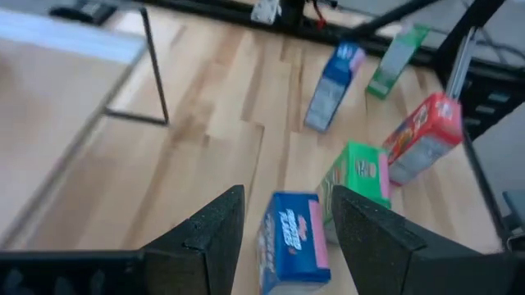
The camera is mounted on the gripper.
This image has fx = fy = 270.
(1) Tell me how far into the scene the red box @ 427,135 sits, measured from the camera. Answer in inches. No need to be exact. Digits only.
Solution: 13
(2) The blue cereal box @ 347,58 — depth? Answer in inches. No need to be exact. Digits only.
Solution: 14
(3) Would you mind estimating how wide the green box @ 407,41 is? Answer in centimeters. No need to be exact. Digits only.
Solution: 4
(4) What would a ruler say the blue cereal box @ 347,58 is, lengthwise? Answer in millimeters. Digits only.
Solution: 141
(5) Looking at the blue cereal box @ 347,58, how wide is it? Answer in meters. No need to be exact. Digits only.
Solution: 0.04
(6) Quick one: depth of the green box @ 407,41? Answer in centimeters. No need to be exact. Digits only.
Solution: 44
